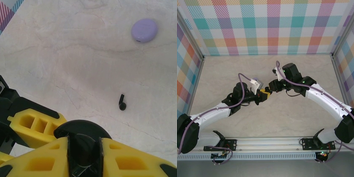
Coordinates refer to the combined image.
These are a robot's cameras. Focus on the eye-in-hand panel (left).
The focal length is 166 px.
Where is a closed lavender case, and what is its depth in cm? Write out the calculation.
Location: (144, 30)
Edges: (140, 19), (148, 42)
Span in the image = √((148 − 140)² + (42 − 19)²) = 24 px
Actual span ≈ 5.0 cm
Depth = focal length × actual span ÷ span in the image = 166 × 5.0 ÷ 24 = 34.6 cm
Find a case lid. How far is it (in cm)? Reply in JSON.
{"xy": [82, 130], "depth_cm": 11.4}
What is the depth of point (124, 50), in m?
0.35
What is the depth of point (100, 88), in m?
0.35
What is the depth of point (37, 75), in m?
0.44
